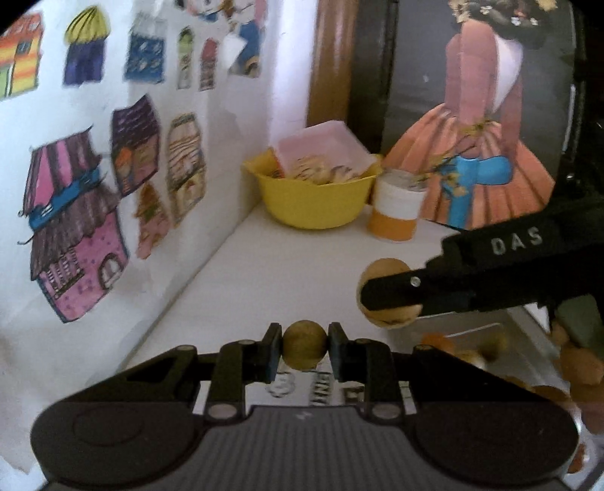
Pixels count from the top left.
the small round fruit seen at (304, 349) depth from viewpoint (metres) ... 0.133
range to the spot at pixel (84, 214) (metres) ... 0.129
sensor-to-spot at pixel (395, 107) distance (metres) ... 0.620
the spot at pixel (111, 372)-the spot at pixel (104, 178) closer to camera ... spot at pixel (104, 178)
